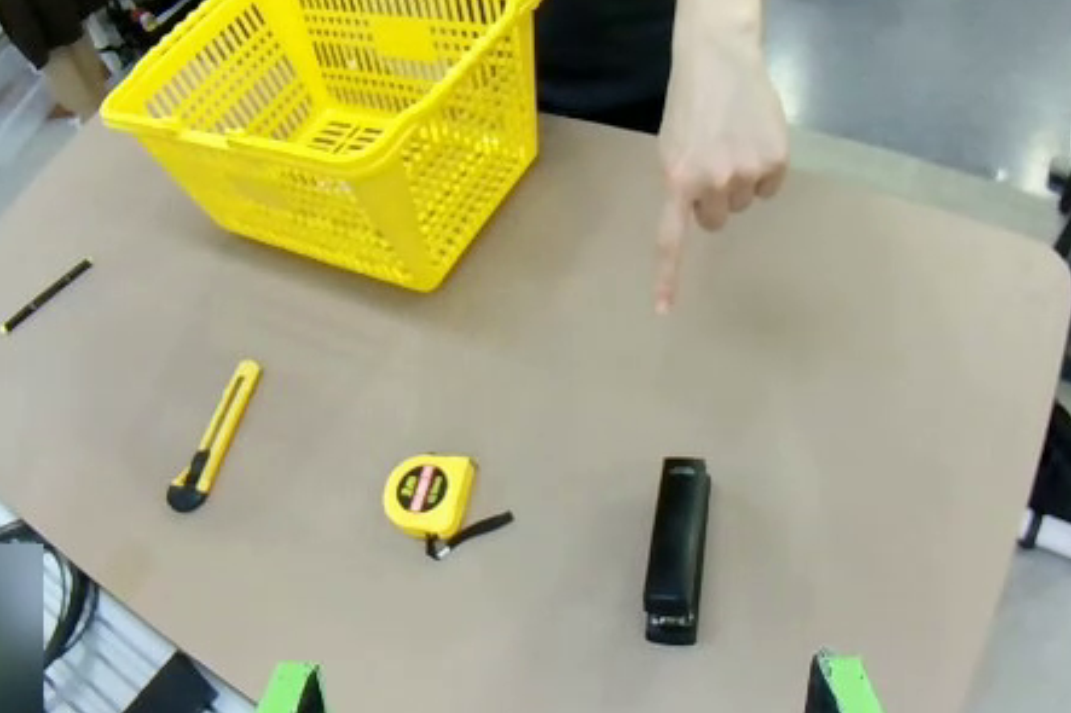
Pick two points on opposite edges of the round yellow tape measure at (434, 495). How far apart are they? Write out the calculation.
True span ≈ 7.3 cm
Edges: (410, 459), (466, 541)
Span in pixels = √((466 - 410)² + (541 - 459)²) = 99 px
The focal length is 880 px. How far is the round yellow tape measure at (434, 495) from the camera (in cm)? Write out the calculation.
Distance from the camera = focal length · true span / span in pixels = 880 · 7.3 / 99 = 64.9 cm
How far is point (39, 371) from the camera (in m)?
0.801
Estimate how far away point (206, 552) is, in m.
0.644
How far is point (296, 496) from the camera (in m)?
0.656
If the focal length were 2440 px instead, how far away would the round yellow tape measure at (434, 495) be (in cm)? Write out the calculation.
Distance from the camera = focal length · true span / span in pixels = 2440 · 7.3 / 99 = 179.9 cm
